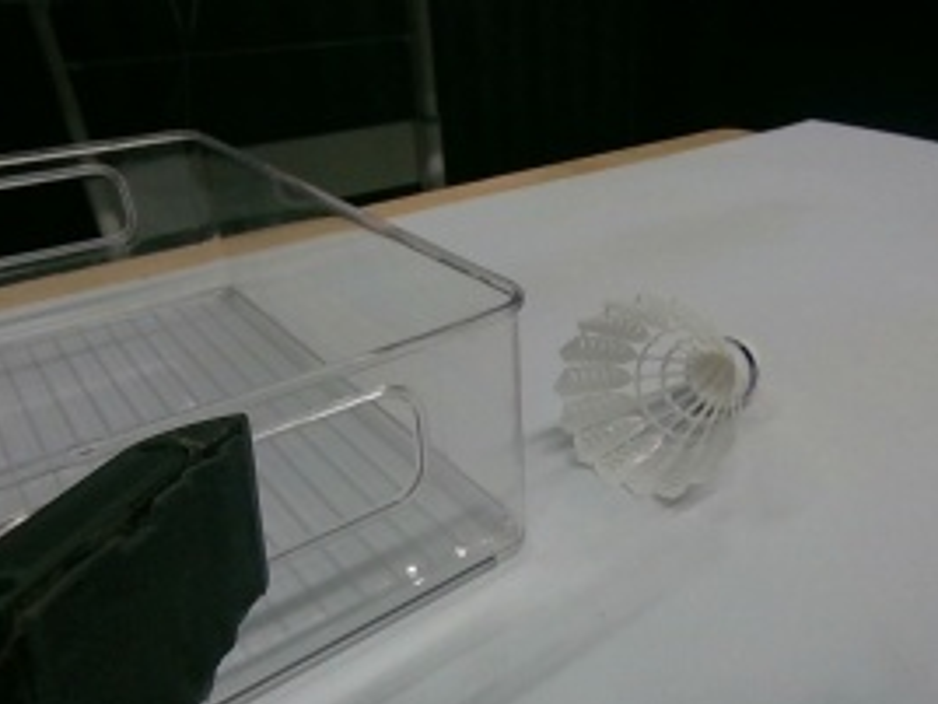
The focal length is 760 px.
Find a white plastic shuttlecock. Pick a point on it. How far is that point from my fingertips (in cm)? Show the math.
Where the fingertips would meet: pixel (631, 434), depth ≈ 11.2 cm
White plastic shuttlecock: pixel (642, 429), depth ≈ 27.1 cm
Ahead = object depth - fingertip depth = 27.1 - 11.2 = 15.9 cm
Right of the fingertips ≈ 1.8 cm
Down from the fingertips ≈ 0.1 cm
Total distance = sqrt(ahead^2 + right^2 + down^2) = sqrt(15.9^2 + 1.8^2 + 0.1^2) = 16.0 cm
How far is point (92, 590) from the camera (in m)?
0.06
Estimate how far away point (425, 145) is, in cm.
154.8
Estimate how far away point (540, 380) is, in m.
0.30
